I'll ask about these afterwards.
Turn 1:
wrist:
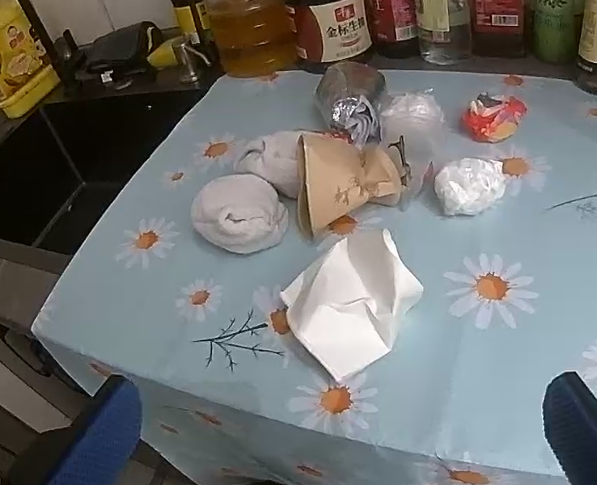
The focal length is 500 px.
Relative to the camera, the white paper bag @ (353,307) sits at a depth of 30.3 centimetres.
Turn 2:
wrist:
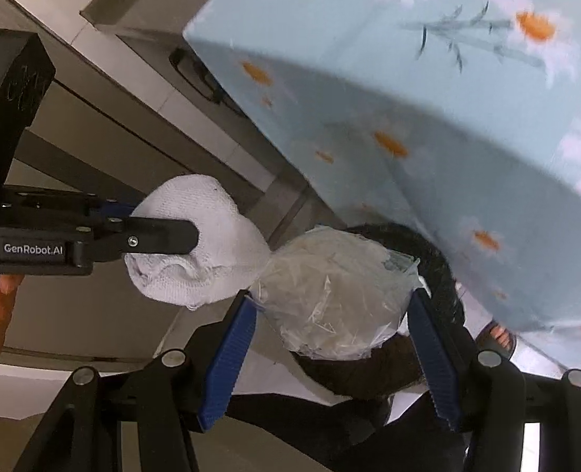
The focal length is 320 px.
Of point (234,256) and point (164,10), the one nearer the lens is point (234,256).
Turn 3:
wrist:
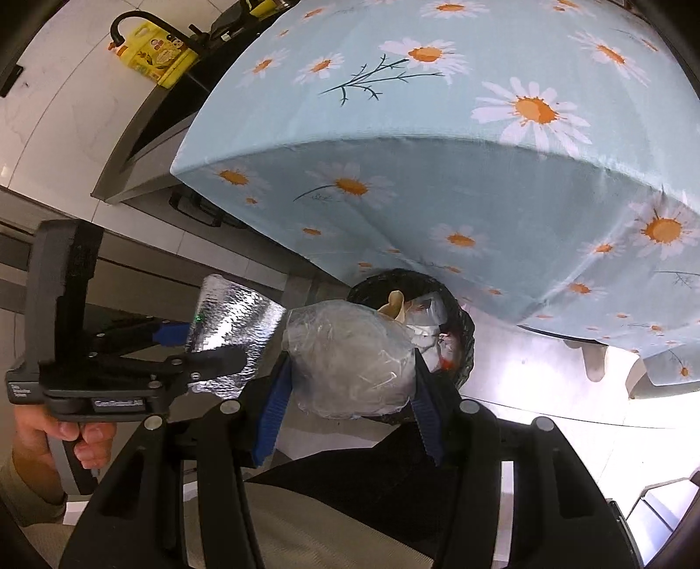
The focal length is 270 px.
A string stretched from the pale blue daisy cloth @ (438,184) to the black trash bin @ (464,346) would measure 31.4 centimetres.
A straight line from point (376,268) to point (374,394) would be 36.4 centimetres long.
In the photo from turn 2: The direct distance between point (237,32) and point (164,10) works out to 17.4 centimetres.
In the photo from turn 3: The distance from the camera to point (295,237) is 35.3 centimetres.
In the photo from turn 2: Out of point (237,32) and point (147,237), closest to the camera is point (147,237).
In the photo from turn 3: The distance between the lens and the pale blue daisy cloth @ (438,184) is 13.4 centimetres.
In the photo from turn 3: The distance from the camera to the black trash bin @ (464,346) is 38.0 centimetres.
